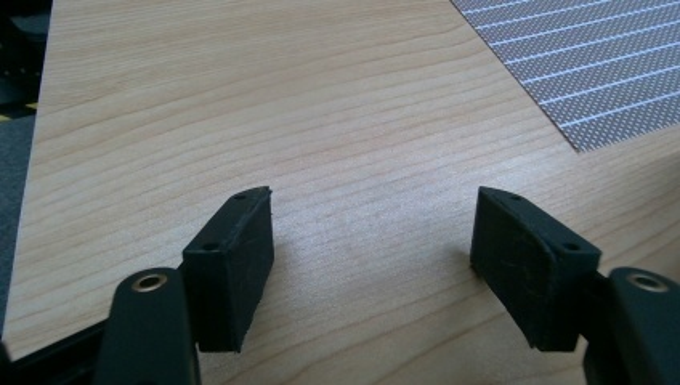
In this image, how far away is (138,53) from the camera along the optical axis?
155 millimetres

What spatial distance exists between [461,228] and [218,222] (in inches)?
2.96

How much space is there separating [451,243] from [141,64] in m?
0.147

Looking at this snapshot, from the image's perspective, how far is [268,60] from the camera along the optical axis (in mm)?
152

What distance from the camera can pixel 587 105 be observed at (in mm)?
140

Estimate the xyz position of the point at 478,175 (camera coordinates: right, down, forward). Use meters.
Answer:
(0.049, -0.006, 0.123)

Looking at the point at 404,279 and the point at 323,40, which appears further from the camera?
the point at 323,40

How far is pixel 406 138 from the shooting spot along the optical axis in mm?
131

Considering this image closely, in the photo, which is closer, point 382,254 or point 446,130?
point 382,254

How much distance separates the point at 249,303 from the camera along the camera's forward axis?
0.075 m

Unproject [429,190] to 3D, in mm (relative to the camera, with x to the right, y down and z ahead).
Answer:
(30, -1, 119)

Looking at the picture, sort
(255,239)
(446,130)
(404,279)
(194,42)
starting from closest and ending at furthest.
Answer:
(255,239), (404,279), (446,130), (194,42)

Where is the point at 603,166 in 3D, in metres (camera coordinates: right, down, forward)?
(0.095, -0.010, 0.125)

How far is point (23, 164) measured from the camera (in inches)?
32.70

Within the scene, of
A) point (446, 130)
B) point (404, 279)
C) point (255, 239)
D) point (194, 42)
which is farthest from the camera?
point (194, 42)

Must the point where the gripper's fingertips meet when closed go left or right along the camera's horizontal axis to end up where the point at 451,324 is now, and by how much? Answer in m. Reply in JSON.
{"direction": "right", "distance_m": 0.021}

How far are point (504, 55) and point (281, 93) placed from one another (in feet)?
0.329

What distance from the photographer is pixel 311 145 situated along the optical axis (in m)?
0.129

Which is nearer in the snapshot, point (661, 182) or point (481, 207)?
point (481, 207)

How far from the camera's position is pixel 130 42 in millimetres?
158

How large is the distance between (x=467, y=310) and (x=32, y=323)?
12.3 cm

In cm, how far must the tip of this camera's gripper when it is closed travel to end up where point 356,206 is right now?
0.6

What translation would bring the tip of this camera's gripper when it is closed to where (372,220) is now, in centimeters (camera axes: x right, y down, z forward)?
(0.1, 0.1, 0.0)

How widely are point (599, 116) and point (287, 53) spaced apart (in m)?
0.131

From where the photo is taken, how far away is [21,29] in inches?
38.63

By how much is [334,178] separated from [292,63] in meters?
0.062

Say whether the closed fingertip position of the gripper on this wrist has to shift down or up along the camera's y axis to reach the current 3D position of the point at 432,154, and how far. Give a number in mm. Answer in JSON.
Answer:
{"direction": "up", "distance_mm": 22}
